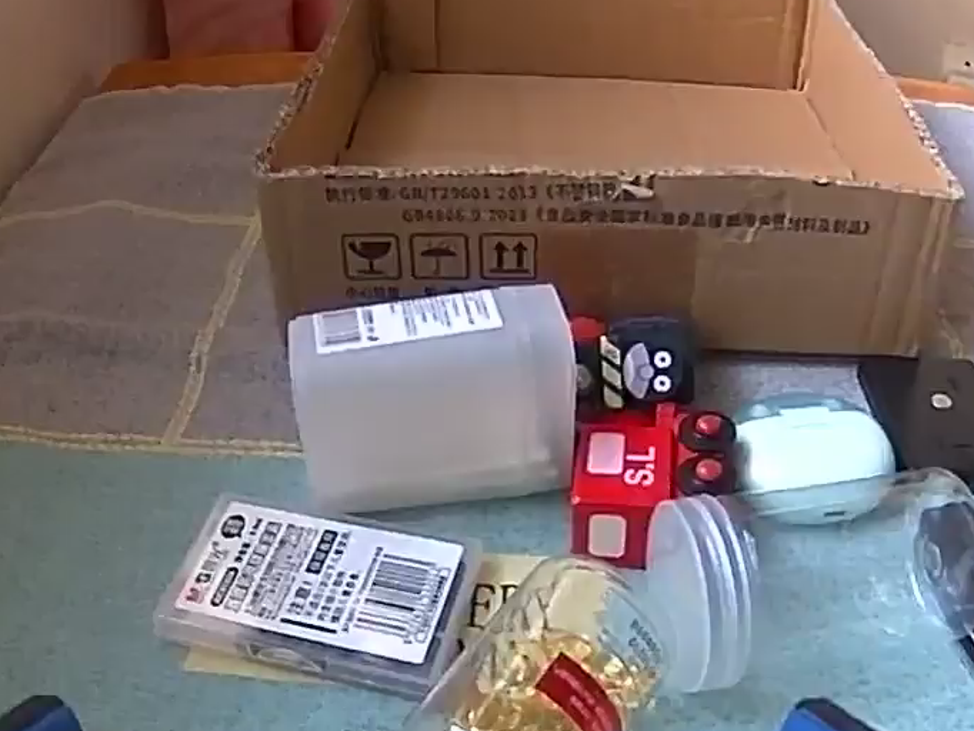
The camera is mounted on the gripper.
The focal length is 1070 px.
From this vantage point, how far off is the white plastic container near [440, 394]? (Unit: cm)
Estimated at 30.9 centimeters.
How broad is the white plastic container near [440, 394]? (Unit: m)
That'd be about 0.082 meters.
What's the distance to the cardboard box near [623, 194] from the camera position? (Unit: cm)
Looks like 34.4 centimeters.
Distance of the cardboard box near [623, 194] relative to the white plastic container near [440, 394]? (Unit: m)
Around 0.099 meters, point to point.
